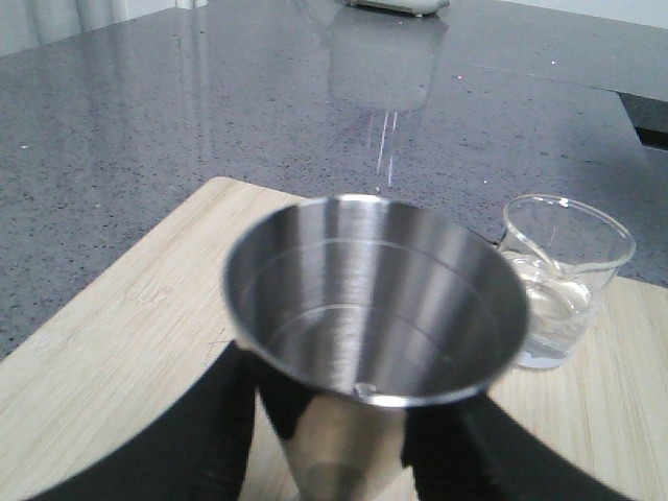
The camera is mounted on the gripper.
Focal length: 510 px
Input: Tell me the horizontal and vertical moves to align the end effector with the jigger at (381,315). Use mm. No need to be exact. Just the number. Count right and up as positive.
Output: +10, +18
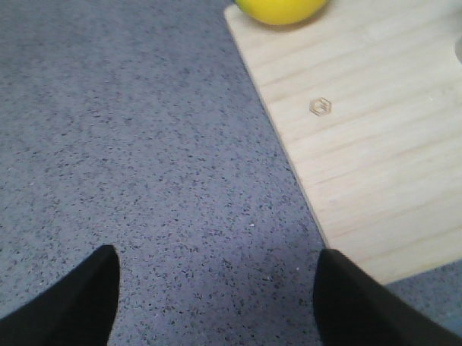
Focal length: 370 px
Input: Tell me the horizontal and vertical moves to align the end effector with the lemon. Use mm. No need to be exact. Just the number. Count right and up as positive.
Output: +46, +83
